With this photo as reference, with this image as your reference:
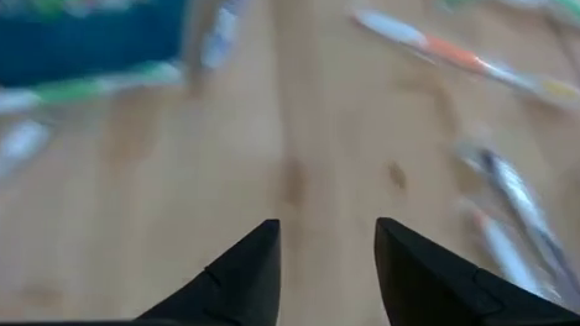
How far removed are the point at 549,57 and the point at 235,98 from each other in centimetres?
23.3

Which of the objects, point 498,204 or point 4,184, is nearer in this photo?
point 498,204

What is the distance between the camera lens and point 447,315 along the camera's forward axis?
0.066 metres

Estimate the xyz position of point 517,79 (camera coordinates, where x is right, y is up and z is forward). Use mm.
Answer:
(159, 58, 277)

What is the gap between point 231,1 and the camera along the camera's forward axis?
0.369 metres

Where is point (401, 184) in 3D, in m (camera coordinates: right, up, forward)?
(0.070, -0.014, 0.253)

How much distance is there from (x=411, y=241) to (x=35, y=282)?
0.258 meters

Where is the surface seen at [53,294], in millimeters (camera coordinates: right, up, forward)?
(-146, -81, 248)

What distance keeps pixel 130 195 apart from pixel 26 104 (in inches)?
5.58

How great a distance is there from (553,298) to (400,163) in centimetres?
11.2

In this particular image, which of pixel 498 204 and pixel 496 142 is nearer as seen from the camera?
pixel 498 204

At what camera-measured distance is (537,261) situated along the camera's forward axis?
213 millimetres

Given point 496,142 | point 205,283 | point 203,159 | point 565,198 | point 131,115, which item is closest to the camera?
point 205,283

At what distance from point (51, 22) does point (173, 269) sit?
19.4cm

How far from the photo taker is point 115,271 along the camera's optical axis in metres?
0.251

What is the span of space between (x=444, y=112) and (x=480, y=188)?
0.061m

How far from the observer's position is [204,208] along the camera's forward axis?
10.44 inches

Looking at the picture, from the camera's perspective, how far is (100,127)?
1.036ft

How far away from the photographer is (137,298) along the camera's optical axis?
0.786 feet

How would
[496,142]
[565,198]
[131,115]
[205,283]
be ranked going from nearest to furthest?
[205,283] < [565,198] < [496,142] < [131,115]

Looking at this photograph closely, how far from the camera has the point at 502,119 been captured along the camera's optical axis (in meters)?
0.266

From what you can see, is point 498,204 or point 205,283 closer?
point 205,283

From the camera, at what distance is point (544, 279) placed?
0.207 meters
